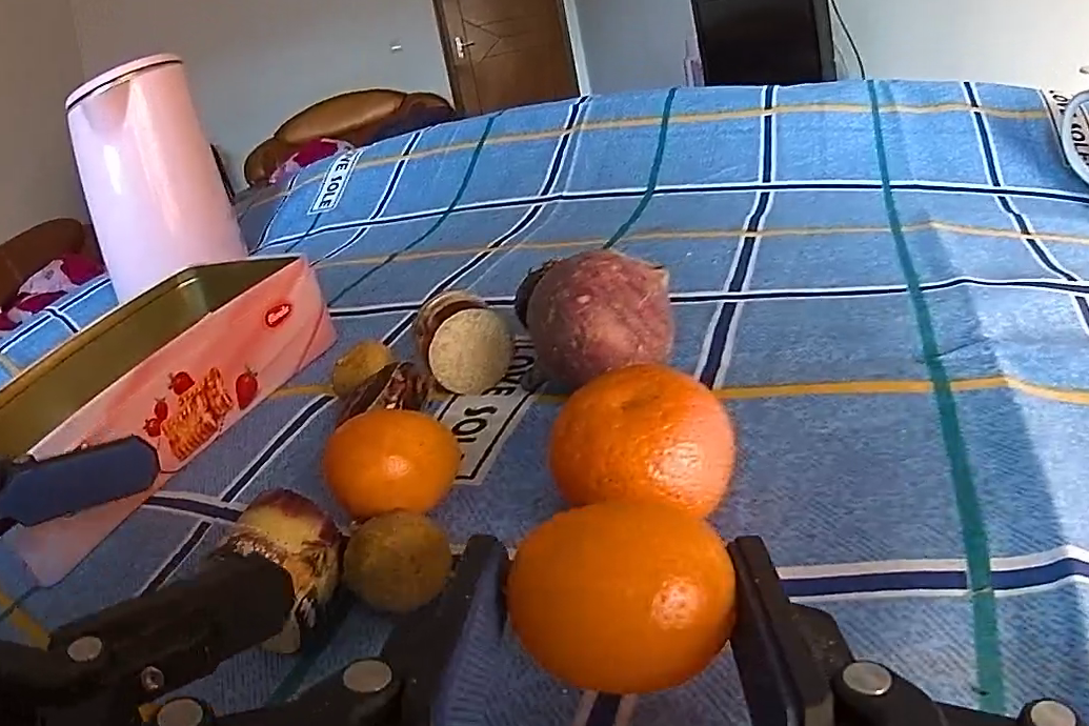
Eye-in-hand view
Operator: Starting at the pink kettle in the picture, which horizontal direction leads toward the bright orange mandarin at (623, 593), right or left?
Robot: right
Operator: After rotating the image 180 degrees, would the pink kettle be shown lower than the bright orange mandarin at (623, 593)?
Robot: yes
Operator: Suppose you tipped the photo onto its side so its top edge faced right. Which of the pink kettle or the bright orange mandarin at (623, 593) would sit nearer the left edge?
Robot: the bright orange mandarin
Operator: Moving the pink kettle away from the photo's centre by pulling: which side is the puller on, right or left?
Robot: left
